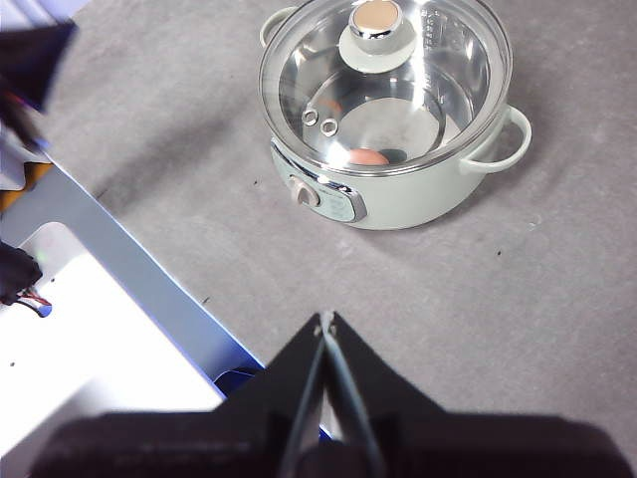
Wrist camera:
Operator: Is it pixel column 103, row 376 or the pot near column 419, row 193 that's farther from the camera?
Robot: pixel column 103, row 376
Operator: Tell me how far it is between the brown-orange egg near column 368, row 155 and the pot near column 419, row 193.
Robot: 4.0 in
Operator: How far is it from pixel column 316, row 392 over to pixel column 43, row 258?
Robot: 23.2 in
Operator: Range to the brown-orange egg near column 368, row 155?
Robot: 19.7 in
Operator: Seen from the camera, which is farther off, pixel column 43, row 258 or pixel column 316, row 392?
Robot: pixel column 43, row 258
Operator: Pixel column 62, row 363 — depth?
Robot: 20.0 in
Operator: From this vantage point, how far off is pixel column 270, row 86?
Robot: 18.1 in
Operator: Pixel column 619, row 93 is less than 36 in from camera, true?
Robot: yes
